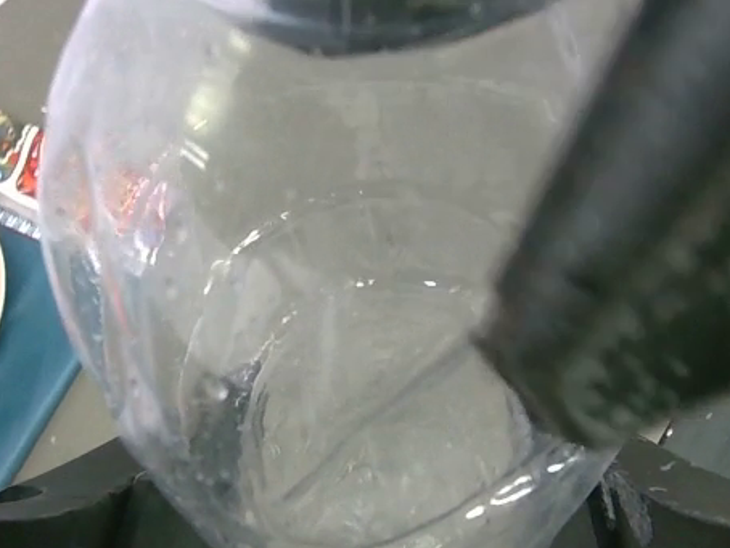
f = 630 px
Looking at this photo, what's the depth of the spot at pixel column 44, row 425? Use mm. A rough figure will do. Just the number. -> 472
Measured from the camera, is the spot at pixel column 94, row 428 farther than the spot at pixel column 680, row 521? True or false? -> true
The spot at pixel column 21, row 453: more than 300 mm from the lens or not? True or false? -> true
